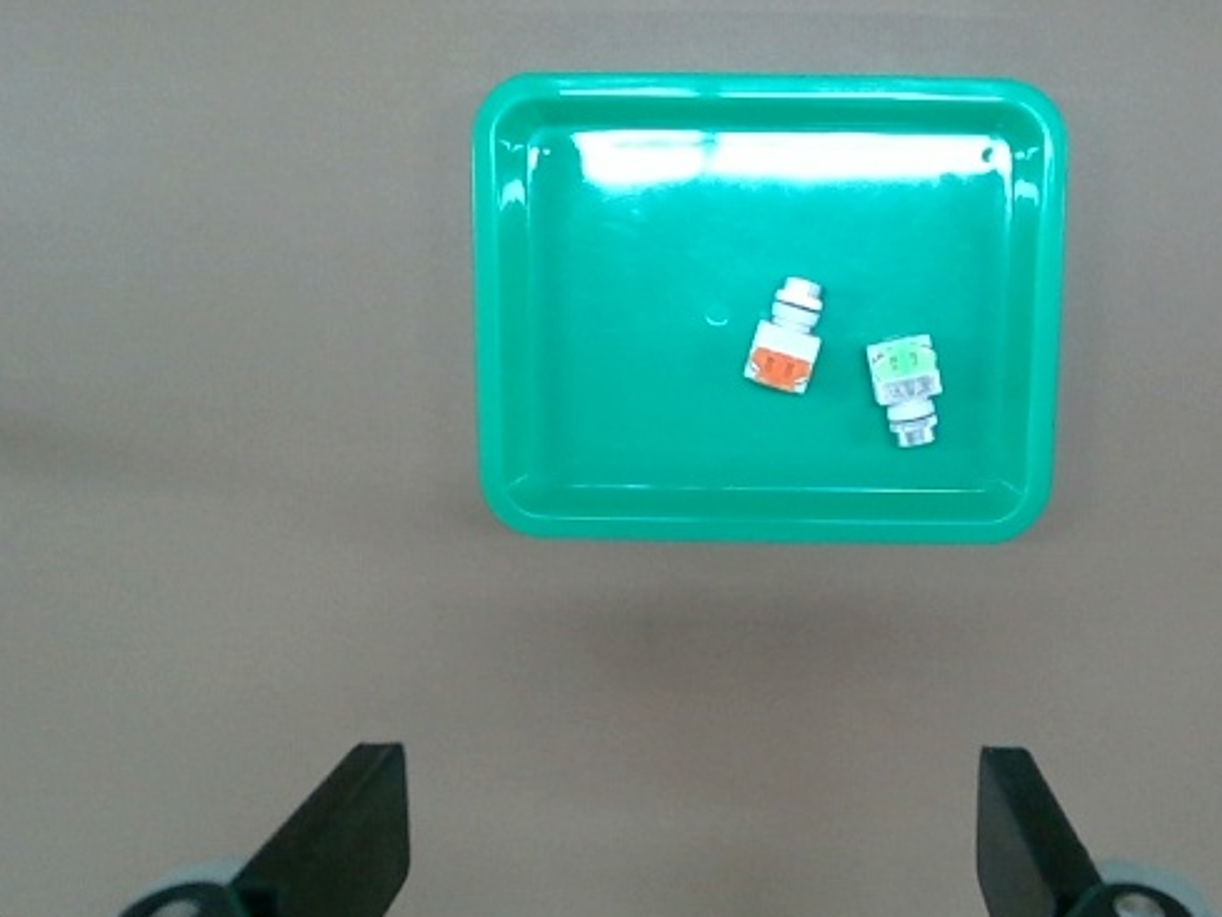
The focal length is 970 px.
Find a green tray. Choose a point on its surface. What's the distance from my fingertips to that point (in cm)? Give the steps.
Where the fingertips would meet: pixel (696, 769), depth ≈ 16.4 cm
Green tray: pixel (645, 206), depth ≈ 56.7 cm
Ahead = object depth − fingertip depth = 56.7 − 16.4 = 40.3 cm
Right of the fingertips ≈ -5.5 cm
Down from the fingertips ≈ -17.8 cm
Total distance = √(ahead² + right² + down²) = √(40.3² + (-5.5)² + (-17.8)²) = 44.4 cm
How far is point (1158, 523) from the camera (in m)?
0.591
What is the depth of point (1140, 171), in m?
0.565
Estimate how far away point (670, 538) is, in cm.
56.4
